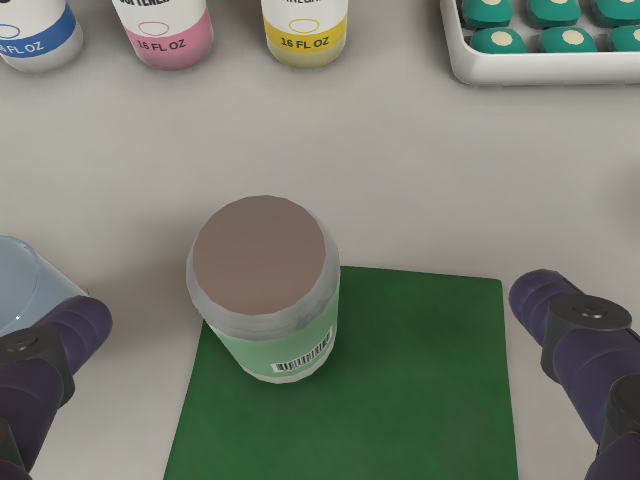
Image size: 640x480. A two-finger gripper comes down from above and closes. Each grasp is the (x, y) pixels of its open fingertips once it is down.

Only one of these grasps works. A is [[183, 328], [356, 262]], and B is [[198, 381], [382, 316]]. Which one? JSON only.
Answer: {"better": "A", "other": "slips"}

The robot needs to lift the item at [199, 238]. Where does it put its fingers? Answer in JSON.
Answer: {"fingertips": [[174, 317], [359, 261]]}

